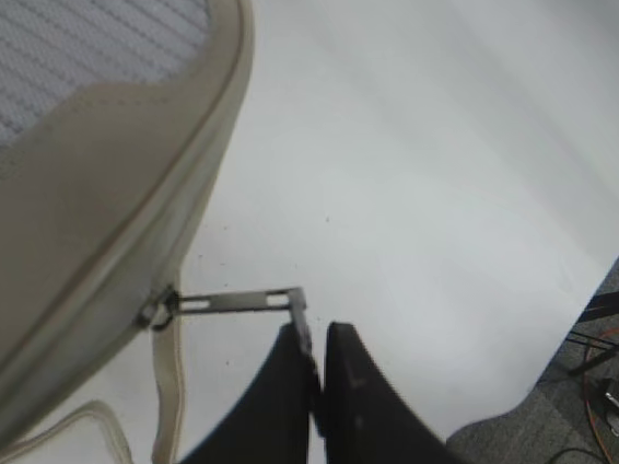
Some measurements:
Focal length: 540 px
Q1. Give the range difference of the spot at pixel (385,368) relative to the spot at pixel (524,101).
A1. -9.8 cm

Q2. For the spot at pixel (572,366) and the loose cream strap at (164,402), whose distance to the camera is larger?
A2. the spot at pixel (572,366)

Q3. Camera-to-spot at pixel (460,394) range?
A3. 30.7 cm

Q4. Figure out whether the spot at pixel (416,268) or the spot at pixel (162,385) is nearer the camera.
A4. the spot at pixel (162,385)

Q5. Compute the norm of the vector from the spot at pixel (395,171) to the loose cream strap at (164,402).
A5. 18.4 cm

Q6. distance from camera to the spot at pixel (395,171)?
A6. 32.9 cm

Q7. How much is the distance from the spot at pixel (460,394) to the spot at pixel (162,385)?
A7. 16.5 cm

